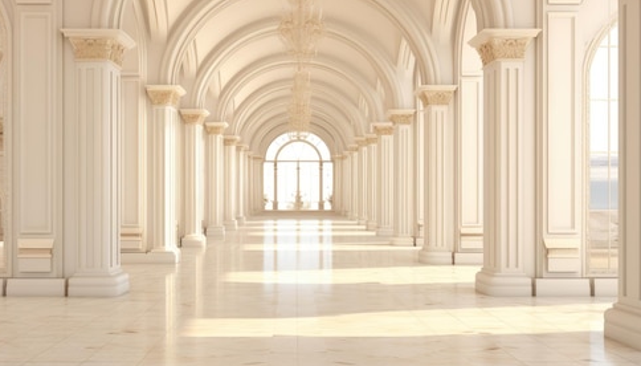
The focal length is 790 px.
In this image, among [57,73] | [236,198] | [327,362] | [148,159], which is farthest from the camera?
[236,198]

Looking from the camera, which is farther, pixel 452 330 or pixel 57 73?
pixel 57 73

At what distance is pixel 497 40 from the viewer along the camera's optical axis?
10202 millimetres

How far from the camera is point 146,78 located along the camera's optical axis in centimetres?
1502

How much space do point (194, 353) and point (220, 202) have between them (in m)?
19.1

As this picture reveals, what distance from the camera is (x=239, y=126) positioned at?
110 ft

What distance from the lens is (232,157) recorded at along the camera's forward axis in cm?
3121

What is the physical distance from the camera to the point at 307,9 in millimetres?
14258

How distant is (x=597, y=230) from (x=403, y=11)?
22.4 ft

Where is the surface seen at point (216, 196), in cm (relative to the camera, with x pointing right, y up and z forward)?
(-322, -43, 2444)

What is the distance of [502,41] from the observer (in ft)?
33.5

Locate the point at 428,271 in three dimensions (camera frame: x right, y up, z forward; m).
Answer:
(1.83, -1.50, 13.51)

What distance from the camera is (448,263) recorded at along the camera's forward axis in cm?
1466

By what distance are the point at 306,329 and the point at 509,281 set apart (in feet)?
11.8

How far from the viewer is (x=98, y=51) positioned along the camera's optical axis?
10070mm

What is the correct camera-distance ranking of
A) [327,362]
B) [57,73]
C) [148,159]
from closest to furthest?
1. [327,362]
2. [57,73]
3. [148,159]

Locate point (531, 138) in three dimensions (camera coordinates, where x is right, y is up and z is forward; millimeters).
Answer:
(2722, 572, 10299)

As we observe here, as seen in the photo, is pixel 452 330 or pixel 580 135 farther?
pixel 580 135

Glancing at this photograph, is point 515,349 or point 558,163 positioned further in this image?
point 558,163

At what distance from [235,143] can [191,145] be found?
12188 mm

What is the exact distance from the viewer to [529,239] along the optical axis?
33.7 feet

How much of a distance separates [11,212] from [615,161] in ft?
25.6

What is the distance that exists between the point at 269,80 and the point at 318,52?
699cm
